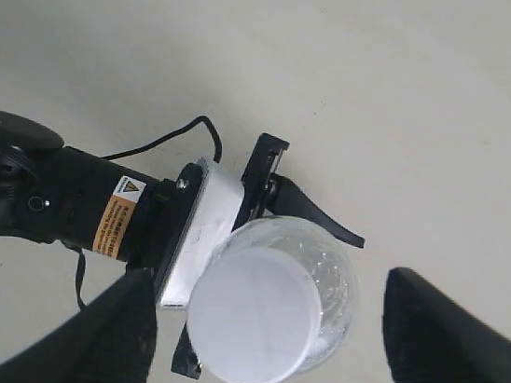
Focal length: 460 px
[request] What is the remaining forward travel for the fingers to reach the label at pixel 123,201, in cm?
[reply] Something like 14.6 centimetres.
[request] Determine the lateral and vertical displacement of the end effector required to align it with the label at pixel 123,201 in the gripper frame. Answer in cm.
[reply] Shift 8.3 centimetres left and 3.3 centimetres down.
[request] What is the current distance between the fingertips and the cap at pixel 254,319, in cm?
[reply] It measures 0.7 centimetres.
